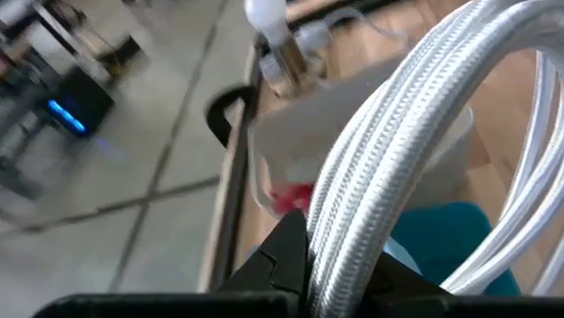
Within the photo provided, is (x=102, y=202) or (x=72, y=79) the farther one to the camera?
(x=72, y=79)

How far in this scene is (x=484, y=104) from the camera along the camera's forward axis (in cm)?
36.0

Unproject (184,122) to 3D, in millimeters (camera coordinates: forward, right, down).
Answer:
(2630, -769, -287)

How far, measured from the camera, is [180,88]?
308.5 cm

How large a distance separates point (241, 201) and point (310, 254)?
35.2 centimetres

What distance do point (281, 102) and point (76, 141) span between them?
3.46 meters

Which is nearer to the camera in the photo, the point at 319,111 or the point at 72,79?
the point at 319,111

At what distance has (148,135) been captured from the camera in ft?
9.04

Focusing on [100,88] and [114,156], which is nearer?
[114,156]

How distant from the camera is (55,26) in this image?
3506 millimetres

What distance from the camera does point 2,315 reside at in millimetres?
2026

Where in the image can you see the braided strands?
(407, 118)

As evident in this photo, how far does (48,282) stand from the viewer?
80.42 inches

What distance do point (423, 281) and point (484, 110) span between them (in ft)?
1.18

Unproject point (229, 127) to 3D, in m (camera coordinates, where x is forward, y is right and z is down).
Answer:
(0.568, -0.090, -0.053)

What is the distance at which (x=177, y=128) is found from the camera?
2618 mm

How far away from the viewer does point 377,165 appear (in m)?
0.06

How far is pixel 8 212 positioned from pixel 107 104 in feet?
4.29
